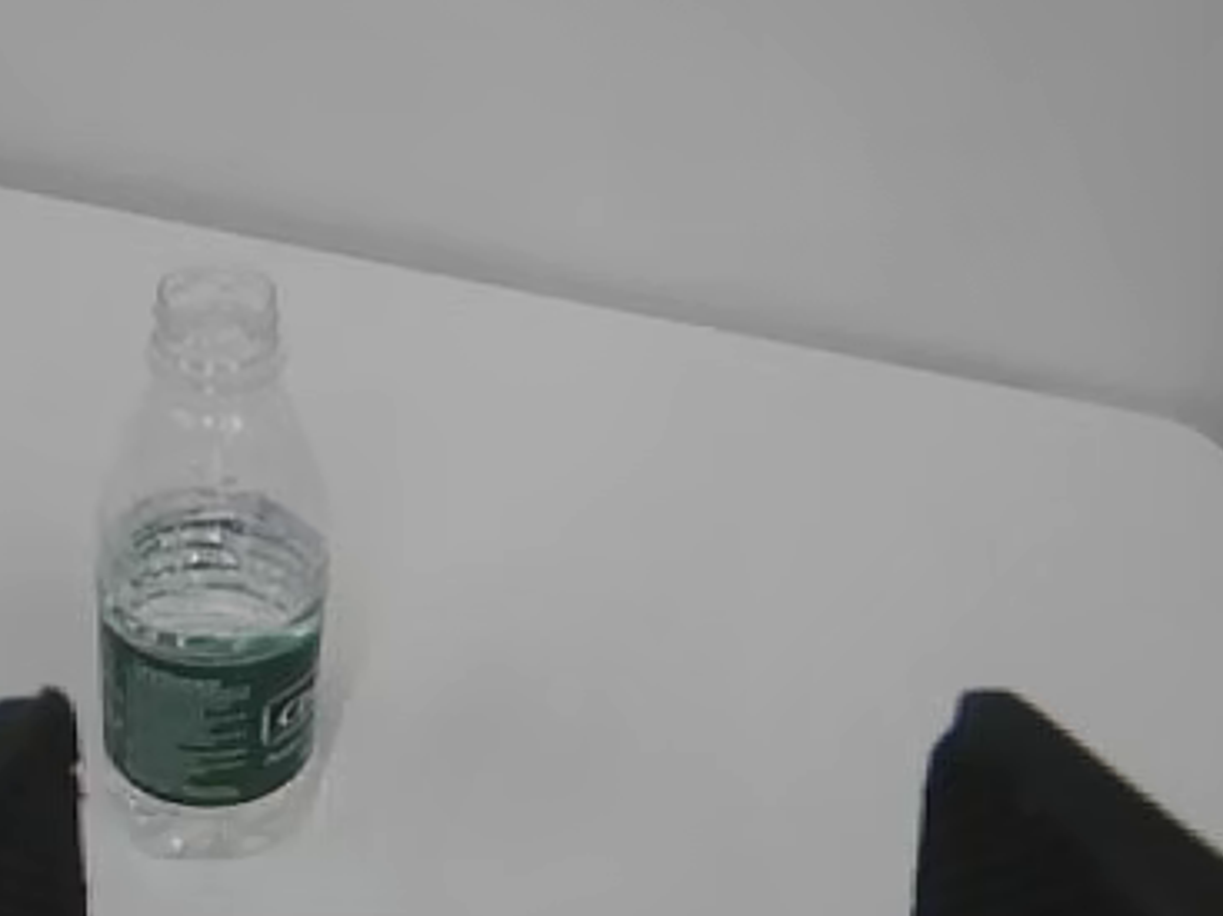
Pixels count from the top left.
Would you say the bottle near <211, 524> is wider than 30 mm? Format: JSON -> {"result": true}
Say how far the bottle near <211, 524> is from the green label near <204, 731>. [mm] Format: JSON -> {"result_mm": 61}
